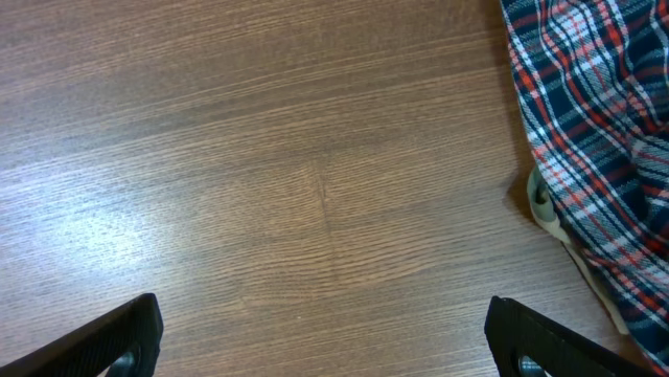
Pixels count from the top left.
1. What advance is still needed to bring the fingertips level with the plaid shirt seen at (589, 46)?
The plaid shirt seen at (589, 46) is 7.6 in ahead.
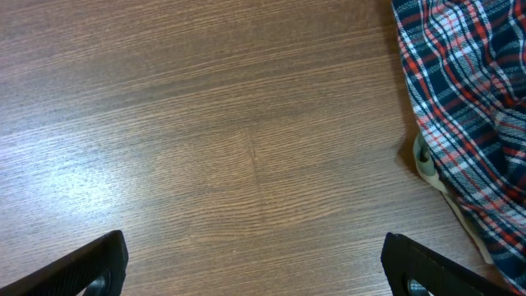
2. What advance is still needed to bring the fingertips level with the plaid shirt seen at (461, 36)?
The plaid shirt seen at (461, 36) is 7.7 in ahead.
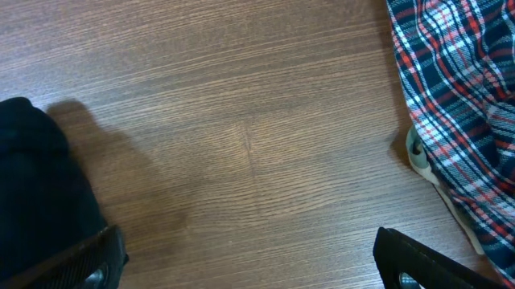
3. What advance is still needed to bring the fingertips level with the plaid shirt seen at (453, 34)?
The plaid shirt seen at (453, 34) is 7.6 in ahead.
